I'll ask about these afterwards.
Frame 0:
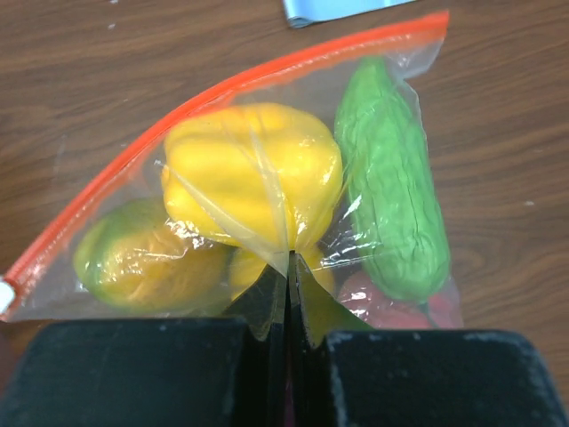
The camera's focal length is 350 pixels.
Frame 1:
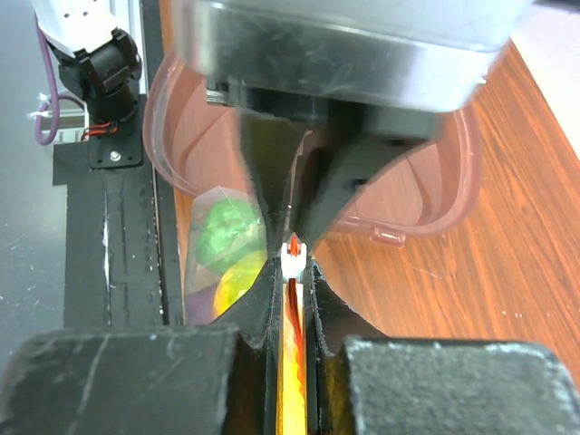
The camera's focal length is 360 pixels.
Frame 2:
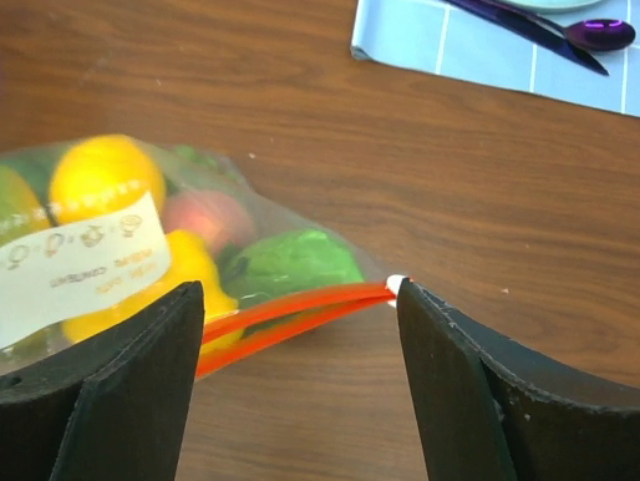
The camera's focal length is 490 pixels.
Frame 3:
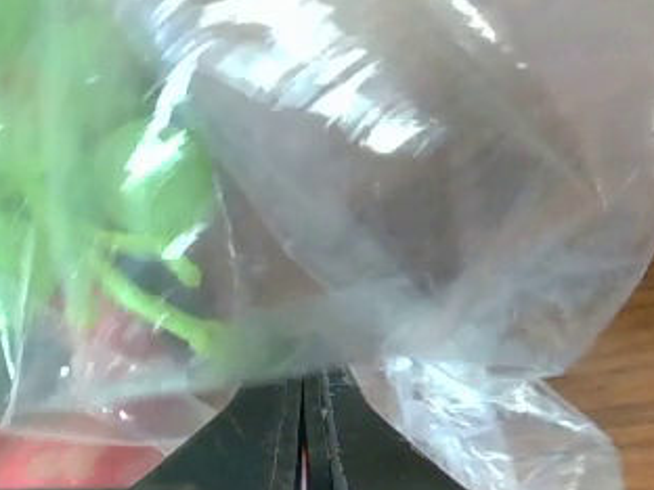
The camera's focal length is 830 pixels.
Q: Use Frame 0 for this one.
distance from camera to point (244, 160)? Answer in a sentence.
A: Seen from the camera, point (244, 160) lies at a depth of 152mm.
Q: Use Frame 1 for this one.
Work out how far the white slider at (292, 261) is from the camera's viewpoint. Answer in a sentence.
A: Judging by eye, the white slider at (292, 261) is 136mm from the camera.
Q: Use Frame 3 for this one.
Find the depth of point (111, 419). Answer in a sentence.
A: Judging by eye, point (111, 419) is 153mm from the camera.
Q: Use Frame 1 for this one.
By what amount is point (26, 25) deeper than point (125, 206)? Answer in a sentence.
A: Taking point (125, 206) as the reference, point (26, 25) is farther away by 91mm.
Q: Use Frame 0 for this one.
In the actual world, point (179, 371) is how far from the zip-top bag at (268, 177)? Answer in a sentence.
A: A string stretched from point (179, 371) to the zip-top bag at (268, 177) would measure 125mm.
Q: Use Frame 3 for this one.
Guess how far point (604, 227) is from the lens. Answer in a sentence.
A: Point (604, 227) is at a depth of 134mm.
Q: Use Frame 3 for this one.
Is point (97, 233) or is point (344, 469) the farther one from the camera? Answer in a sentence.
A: Comparing point (344, 469) and point (97, 233), the more distant object is point (97, 233).
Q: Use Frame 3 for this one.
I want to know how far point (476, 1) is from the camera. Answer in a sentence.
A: Point (476, 1) has a depth from the camera of 120mm.
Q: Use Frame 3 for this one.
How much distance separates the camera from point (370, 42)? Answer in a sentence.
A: The camera's distance to point (370, 42) comes out to 125mm.
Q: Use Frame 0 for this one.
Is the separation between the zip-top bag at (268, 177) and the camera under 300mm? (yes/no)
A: Yes
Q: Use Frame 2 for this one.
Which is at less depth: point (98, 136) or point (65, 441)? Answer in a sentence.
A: Weighing point (98, 136) against point (65, 441) for camera distance, the nearer is point (65, 441).
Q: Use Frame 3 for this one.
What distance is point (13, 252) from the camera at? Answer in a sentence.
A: Judging by eye, point (13, 252) is 137mm from the camera.
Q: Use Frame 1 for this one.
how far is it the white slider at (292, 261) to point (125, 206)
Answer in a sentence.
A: The white slider at (292, 261) and point (125, 206) are 417mm apart.
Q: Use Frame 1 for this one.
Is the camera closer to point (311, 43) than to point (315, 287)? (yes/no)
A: Yes
